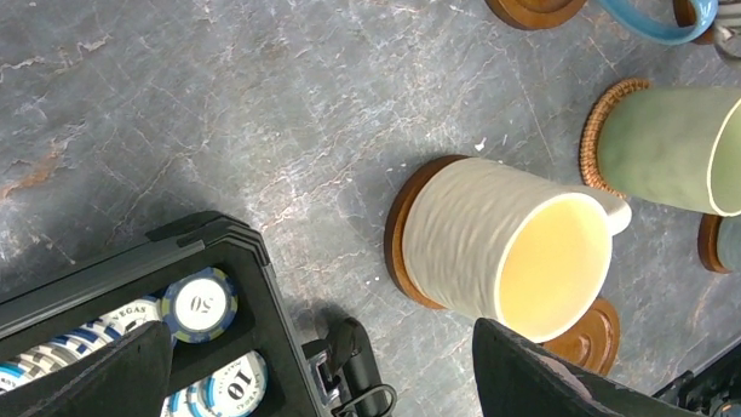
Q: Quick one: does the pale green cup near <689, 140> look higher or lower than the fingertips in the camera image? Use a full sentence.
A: In the camera image, the pale green cup near <689, 140> appears higher than the fingertips.
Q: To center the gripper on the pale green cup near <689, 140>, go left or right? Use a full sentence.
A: With respect to the fingers, the pale green cup near <689, 140> is located on the right.
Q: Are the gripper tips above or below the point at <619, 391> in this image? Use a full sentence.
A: In the image, the gripper tips are above the point at <619, 391>.
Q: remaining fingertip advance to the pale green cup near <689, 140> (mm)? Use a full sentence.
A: Looking down the gripper's axis, the fingertips are behind the pale green cup near <689, 140> by 198 millimetres.
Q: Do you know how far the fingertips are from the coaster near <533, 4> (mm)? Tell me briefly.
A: Distance from the fingertips to the coaster near <533, 4>: 301 millimetres.
